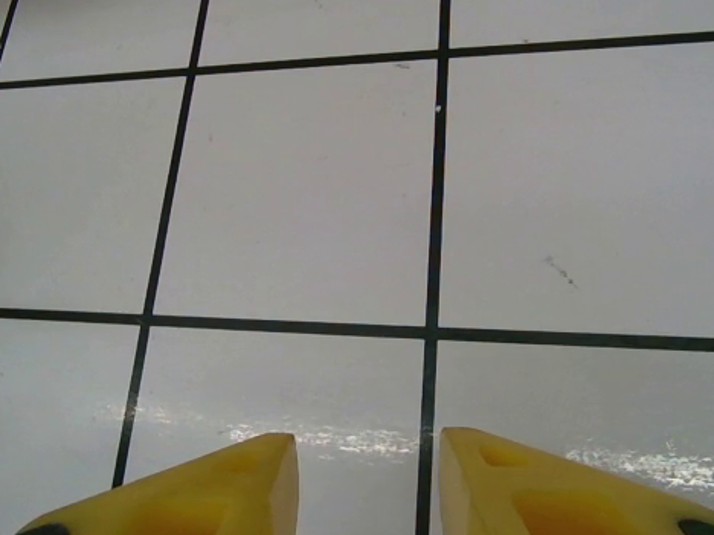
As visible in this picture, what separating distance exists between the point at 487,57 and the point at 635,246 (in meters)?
0.08

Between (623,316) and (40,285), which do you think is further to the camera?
(40,285)

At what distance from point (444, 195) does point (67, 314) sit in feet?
0.47

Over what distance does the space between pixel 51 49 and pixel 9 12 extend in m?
0.04

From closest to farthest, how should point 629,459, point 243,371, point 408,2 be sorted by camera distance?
1. point 629,459
2. point 243,371
3. point 408,2

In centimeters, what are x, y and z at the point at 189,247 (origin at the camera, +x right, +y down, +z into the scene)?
(-6.0, -0.7, 21.6)

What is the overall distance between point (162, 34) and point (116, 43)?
0.071 ft

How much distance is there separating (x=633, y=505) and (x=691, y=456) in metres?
0.12

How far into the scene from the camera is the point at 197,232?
8.53 inches

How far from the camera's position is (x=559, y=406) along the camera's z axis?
0.571ft

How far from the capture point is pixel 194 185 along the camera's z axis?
22.2cm

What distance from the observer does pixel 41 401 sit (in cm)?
21.3

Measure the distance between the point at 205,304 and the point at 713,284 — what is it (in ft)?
0.52

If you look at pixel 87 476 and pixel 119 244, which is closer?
pixel 87 476

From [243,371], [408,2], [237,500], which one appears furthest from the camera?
[408,2]

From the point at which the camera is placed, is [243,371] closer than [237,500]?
No

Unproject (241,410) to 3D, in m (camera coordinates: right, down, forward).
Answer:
(-0.037, 0.046, 0.195)

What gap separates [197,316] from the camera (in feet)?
0.68

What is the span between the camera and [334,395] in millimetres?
190

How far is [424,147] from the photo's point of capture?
205 millimetres

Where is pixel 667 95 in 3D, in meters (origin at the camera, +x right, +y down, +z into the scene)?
(0.100, -0.055, 0.190)

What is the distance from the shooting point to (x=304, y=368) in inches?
7.65

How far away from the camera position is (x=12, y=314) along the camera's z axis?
22.6cm
